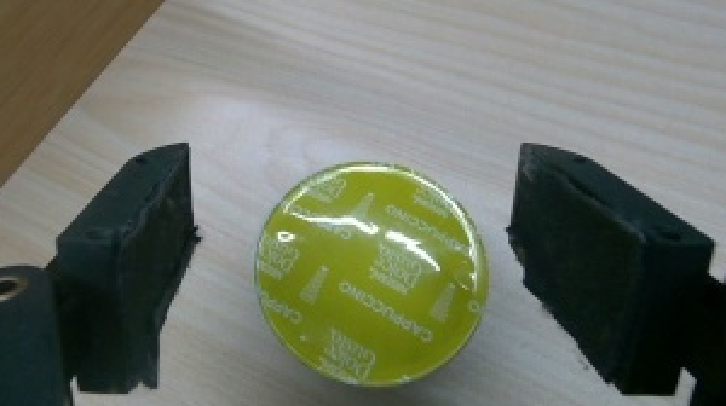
Side to side, the width of the yellow-lidded coffee capsule is about 5 centimeters.
